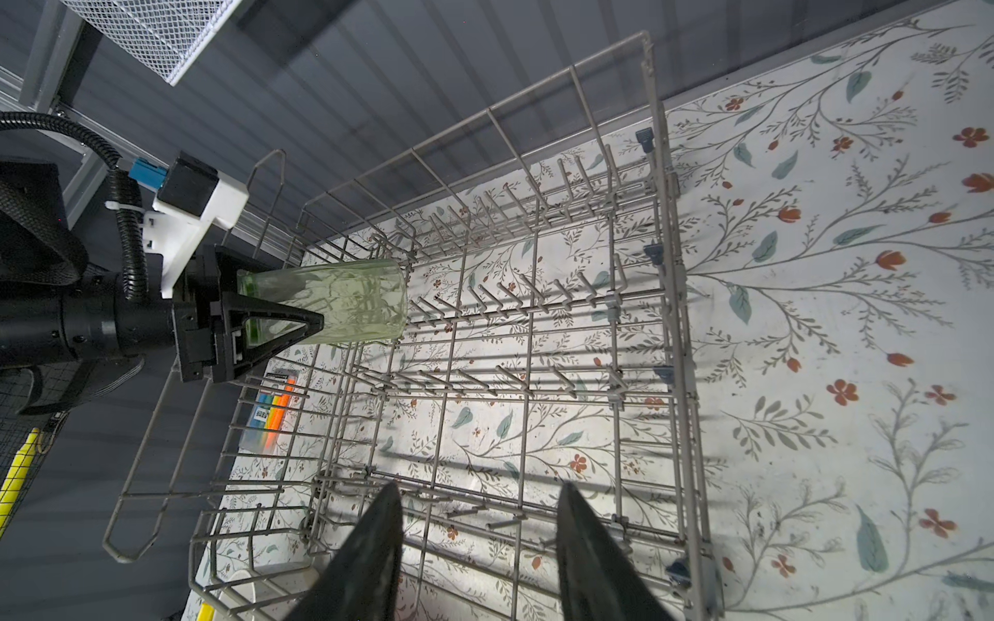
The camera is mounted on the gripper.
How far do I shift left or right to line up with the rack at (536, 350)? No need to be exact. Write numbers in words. Seven centimetres to the right.
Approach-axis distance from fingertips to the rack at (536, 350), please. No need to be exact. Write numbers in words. Twenty-eight centimetres.
